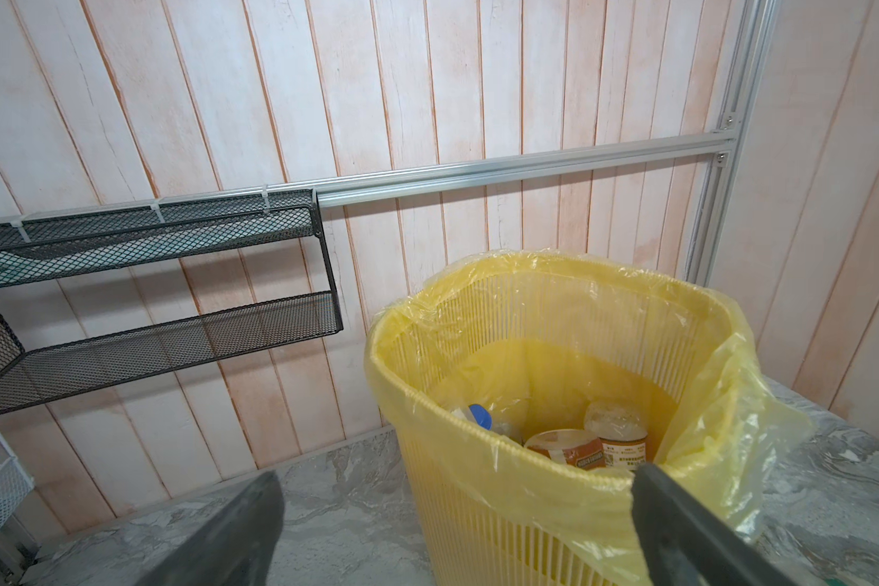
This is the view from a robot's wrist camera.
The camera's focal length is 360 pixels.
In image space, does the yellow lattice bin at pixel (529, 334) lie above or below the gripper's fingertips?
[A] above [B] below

A

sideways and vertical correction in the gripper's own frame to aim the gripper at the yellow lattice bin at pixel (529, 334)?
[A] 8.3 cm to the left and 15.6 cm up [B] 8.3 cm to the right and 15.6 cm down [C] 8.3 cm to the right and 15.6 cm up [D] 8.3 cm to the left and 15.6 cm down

B

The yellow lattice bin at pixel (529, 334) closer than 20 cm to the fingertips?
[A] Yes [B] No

B

